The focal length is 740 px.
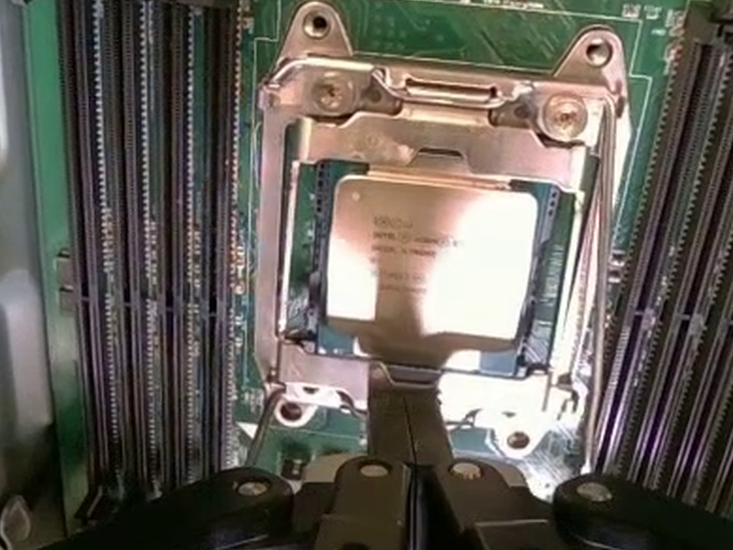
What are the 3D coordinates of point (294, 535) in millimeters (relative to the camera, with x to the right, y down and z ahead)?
(-10, 36, 106)

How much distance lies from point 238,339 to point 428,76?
7.8cm

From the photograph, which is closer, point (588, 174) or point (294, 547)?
point (294, 547)

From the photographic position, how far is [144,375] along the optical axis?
0.185 m

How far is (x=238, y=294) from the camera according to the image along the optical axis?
174 mm

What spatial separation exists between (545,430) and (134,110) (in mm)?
121

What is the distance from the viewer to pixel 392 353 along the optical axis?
170 millimetres

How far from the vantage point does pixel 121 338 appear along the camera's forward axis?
0.593 ft

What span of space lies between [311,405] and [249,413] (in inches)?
0.67

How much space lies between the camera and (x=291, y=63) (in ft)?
0.480

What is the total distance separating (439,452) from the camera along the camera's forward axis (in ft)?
0.421

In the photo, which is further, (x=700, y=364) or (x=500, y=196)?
(x=700, y=364)

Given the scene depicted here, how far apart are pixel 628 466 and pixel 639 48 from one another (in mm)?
99

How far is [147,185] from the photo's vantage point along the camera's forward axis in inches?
6.41

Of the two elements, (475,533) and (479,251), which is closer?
(475,533)

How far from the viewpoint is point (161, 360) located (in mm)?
183

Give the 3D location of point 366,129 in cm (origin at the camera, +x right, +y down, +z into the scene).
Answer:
(0.0, -3.0, 14.9)
